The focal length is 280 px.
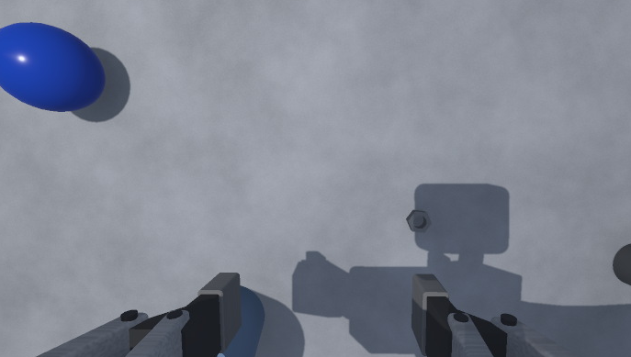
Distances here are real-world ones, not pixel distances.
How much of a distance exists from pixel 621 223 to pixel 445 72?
0.609 ft

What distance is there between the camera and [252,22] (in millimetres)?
223

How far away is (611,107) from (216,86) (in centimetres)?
30.9

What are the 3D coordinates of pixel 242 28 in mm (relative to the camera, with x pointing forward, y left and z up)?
(224, 55, 116)

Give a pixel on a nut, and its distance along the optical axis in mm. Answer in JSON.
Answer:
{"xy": [422, 226], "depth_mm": 210}

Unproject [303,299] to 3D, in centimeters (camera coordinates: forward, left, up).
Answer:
(22.9, 0.8, -10.1)

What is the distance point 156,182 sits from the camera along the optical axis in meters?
0.24

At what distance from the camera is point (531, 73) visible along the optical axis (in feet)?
0.66

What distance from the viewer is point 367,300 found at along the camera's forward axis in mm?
223

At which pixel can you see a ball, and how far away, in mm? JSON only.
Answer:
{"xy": [45, 67], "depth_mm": 190}

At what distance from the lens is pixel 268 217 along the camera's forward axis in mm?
229

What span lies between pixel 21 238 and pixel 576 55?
47.0 centimetres

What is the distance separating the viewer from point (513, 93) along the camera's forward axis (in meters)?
0.20

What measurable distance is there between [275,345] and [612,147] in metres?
0.32

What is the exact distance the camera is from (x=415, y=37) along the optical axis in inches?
8.23

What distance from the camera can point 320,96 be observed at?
0.22 meters
